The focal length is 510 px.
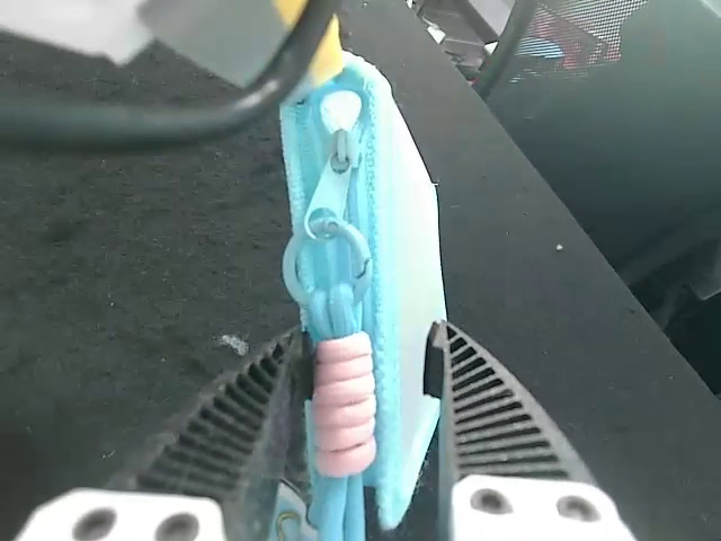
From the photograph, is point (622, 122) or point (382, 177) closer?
point (382, 177)

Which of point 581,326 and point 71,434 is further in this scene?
point 581,326

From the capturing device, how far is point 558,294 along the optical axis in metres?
0.406

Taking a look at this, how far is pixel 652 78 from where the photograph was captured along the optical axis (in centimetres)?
57.9

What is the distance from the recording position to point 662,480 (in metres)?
0.334

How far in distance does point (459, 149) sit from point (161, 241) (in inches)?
11.49

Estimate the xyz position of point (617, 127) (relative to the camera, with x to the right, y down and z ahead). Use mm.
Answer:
(325, -169, 634)

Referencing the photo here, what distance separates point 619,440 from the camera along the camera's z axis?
340mm

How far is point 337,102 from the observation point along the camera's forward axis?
0.129m

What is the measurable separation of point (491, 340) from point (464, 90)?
31.1 cm

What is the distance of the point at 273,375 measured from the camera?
0.111m

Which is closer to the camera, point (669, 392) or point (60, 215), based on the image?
point (60, 215)

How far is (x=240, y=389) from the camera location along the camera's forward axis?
10.4cm

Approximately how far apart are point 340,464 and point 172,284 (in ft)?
0.642

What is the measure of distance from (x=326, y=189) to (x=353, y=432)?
2.30 inches

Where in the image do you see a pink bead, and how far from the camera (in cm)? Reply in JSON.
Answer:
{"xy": [345, 406], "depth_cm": 12.0}

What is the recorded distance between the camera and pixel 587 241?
1.524ft

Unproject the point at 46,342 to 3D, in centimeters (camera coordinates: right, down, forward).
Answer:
(-14.5, 3.6, 24.2)
